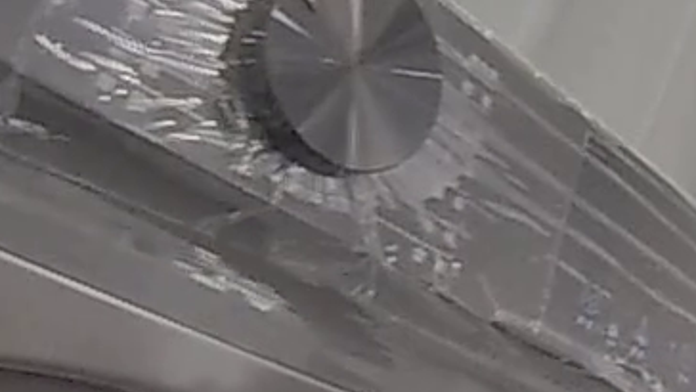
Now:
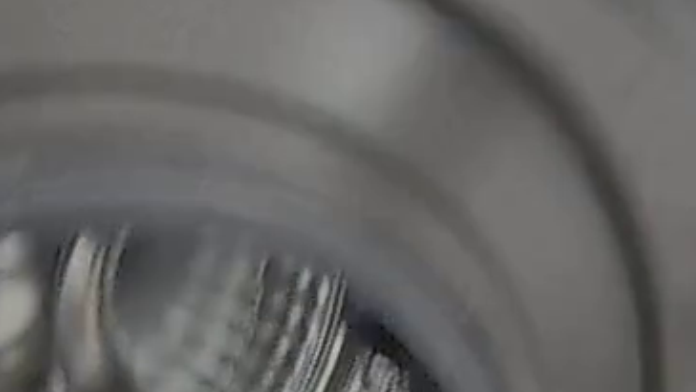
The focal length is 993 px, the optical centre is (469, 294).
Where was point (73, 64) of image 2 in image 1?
out of view
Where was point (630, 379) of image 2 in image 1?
out of view
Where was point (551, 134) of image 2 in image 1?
out of view
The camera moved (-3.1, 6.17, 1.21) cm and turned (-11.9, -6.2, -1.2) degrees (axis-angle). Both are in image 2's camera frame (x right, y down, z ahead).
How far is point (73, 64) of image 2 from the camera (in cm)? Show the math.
Same point in image 1: out of view, so can't triangulate
Depth ≈ 23.2 cm
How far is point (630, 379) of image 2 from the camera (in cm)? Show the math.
Same point in image 1: out of view, so can't triangulate
Depth ≈ 38.4 cm
